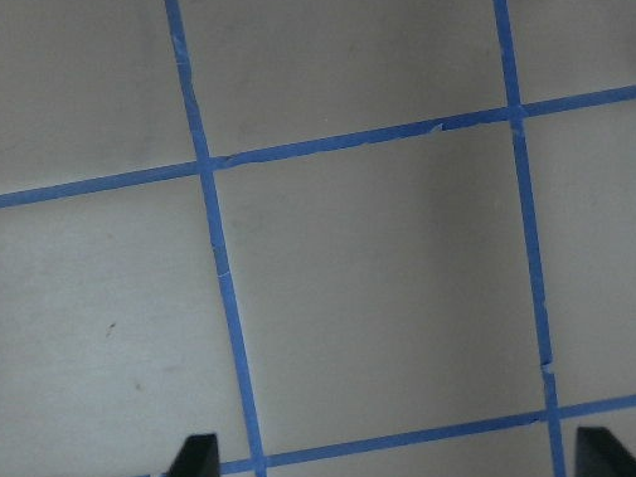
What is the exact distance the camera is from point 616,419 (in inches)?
18.01

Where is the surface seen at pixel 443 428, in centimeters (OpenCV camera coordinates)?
(10.1, 15.2, 46.5)

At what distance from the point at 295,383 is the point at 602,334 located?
0.245m

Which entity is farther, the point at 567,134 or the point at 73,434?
the point at 73,434

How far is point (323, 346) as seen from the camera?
18.16 inches

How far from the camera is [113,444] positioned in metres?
0.478

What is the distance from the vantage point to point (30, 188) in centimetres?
45.6

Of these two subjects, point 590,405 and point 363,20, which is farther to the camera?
point 590,405

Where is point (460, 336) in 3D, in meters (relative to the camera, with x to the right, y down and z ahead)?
(0.112, 0.077, 0.455)

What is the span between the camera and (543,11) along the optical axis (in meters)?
0.421

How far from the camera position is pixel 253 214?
45.0 centimetres

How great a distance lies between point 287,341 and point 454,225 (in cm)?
15.8

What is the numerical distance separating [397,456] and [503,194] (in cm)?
22.5

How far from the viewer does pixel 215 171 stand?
1.468ft

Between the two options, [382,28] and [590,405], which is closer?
[382,28]

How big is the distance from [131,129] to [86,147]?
0.037 meters

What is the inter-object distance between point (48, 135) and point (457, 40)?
0.313m

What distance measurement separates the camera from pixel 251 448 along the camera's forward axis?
0.474m

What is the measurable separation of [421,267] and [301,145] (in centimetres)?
13.1

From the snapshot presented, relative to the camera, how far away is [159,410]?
1.553 ft

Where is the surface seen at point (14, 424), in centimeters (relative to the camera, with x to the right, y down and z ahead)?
(-24.1, 14.8, 48.0)
